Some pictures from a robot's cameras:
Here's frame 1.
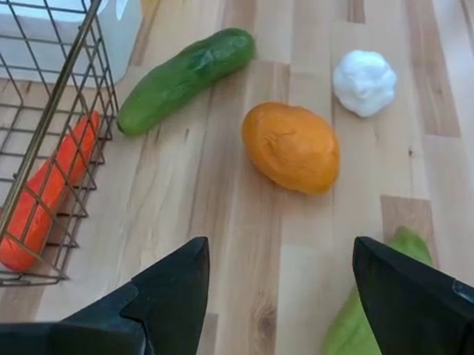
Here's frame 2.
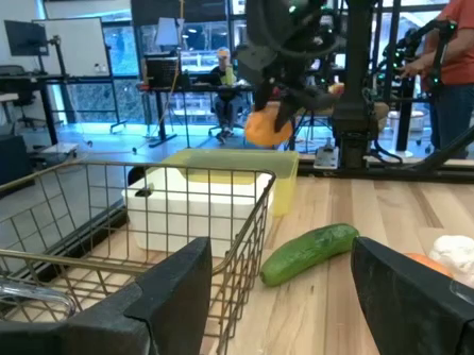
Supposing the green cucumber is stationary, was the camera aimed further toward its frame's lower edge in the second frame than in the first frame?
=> no
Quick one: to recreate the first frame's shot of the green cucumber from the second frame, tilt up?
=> no
